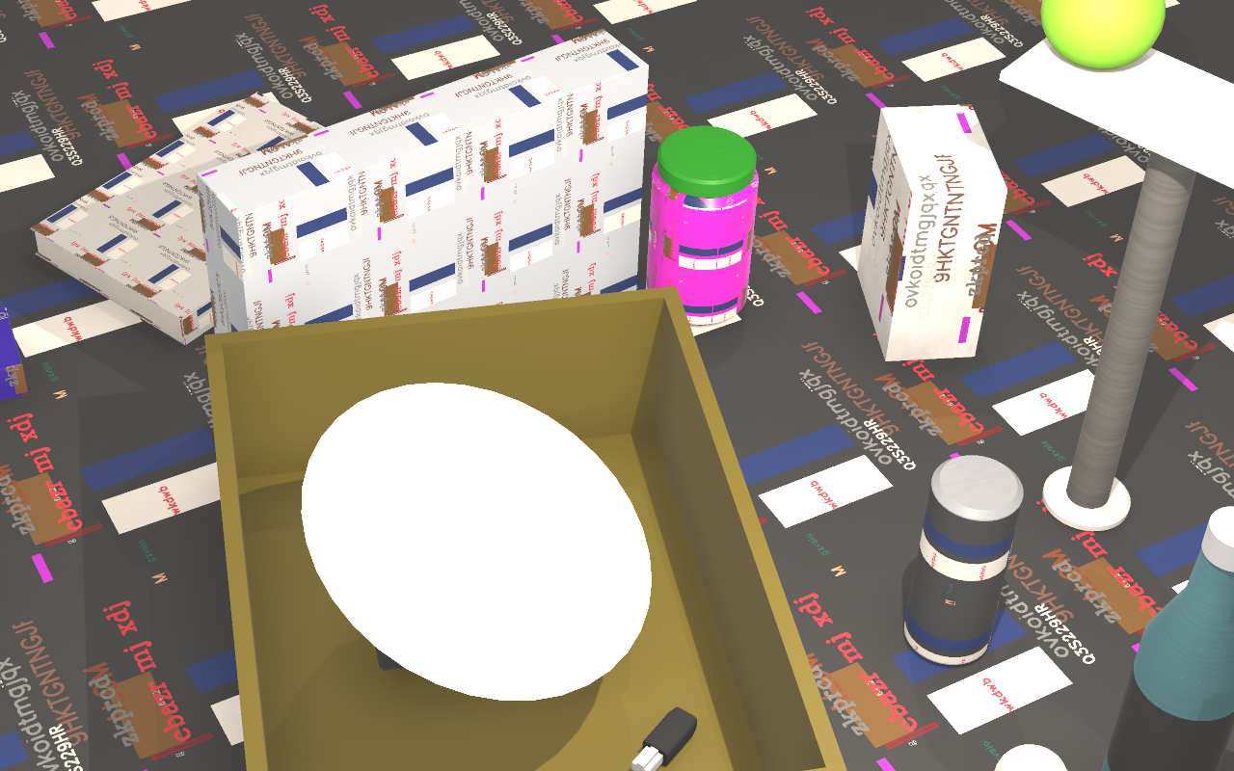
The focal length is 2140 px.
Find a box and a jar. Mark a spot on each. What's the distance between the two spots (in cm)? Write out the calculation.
Box: pixel (930, 231), depth ≈ 143.6 cm
Jar: pixel (703, 221), depth ≈ 146.4 cm
Gap in the image plane ≈ 15.2 cm
Depth gap = 146.4 - 143.6 = 2.8 cm
Straight-line distance = √(gap in the image plane² + depth gap²) = √(15.2² + 2.8²) = 15.5 cm
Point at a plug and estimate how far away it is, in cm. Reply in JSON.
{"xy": [665, 740], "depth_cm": 123.4}
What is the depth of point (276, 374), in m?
1.345
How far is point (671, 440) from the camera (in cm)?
139.7
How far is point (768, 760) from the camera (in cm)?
122.1
